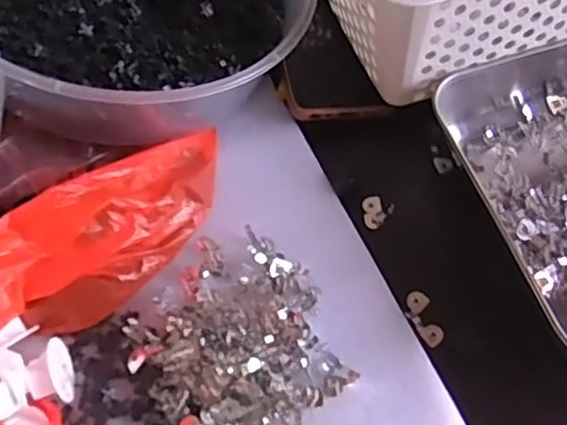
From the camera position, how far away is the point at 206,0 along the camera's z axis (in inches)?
17.14

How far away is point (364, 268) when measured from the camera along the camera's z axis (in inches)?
15.20

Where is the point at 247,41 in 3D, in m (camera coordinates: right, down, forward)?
(-0.022, -0.110, 0.418)

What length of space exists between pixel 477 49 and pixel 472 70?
20 mm

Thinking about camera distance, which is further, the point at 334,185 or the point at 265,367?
the point at 334,185

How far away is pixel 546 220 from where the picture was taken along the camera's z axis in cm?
38.5

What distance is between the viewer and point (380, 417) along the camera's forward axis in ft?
1.135

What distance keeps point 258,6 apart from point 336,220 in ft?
0.525

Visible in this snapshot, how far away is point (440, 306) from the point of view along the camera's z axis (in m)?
0.381

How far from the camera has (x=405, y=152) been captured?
432 millimetres

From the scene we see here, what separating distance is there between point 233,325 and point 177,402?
4.7cm

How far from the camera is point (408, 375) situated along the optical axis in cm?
35.3

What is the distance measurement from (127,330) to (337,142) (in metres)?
0.174

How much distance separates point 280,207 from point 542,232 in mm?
161

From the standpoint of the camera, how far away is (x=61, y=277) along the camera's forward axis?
0.364 metres

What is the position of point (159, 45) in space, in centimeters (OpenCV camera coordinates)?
(-7.3, -10.0, 39.6)

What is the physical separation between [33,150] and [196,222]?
0.392 feet

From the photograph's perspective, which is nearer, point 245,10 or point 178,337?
point 178,337

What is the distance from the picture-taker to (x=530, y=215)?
38.6 centimetres

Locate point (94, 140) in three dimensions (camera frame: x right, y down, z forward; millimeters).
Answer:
(-116, -46, 423)
